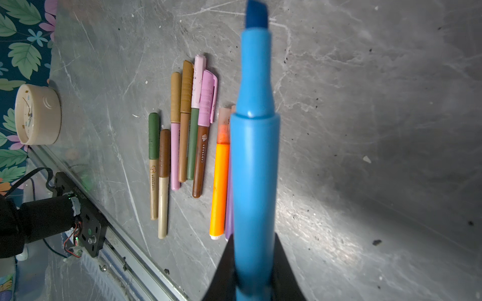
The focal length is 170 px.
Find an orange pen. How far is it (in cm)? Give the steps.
Location: (221, 164)
Edges: (216, 239), (226, 108)
Size in pixels = sqrt((226 - 216)^2 + (239 - 108)^2) = 131 px
Physical size ≈ 13.1 cm
Distance = focal length * physical size / size in pixels = 170 * 13.1 / 131 = 17.0 cm
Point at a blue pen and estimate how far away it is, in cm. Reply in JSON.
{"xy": [248, 232], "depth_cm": 5.0}
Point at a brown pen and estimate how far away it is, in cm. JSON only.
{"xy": [188, 67], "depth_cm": 19.7}
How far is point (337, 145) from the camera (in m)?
0.14
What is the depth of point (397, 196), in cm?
12.5
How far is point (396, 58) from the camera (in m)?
0.12
